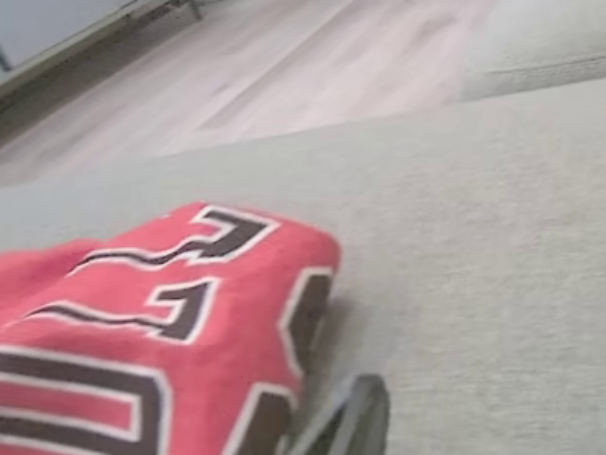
Query: Need the farther of the spot at (515, 405) and the spot at (260, 232) from the camera.
Result: The spot at (260, 232)
Query: How far is the spot at (14, 333) from where the picture was taken in metres? A rough figure will do.
Result: 0.21 meters
Query: From the camera, how far is the spot at (190, 34) in metres? A rough figure will do.
Result: 3.04 meters
Query: Assess if the spot at (98, 25) is at a larger distance from the camera than the spot at (238, 235).
Result: Yes
Query: How far into the scene is the spot at (301, 281), counting from the camera in metres? A rough figure will do.
Result: 0.23 meters
